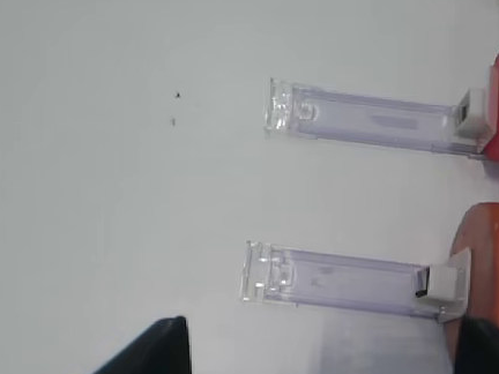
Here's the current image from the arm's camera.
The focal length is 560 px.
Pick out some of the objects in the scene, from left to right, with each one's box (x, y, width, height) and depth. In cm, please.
- clear plastic rail: [241, 241, 229, 81]; 36.0 cm
- clear plastic rail: [266, 78, 212, 78]; 38.9 cm

